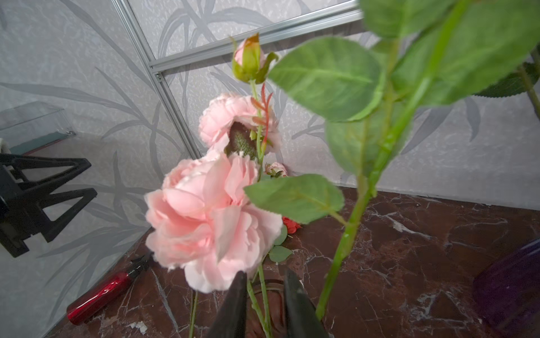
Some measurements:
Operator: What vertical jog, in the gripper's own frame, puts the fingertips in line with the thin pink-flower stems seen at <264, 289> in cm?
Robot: down: 8.7
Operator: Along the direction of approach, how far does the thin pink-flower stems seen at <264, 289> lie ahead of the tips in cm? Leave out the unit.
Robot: 5.1
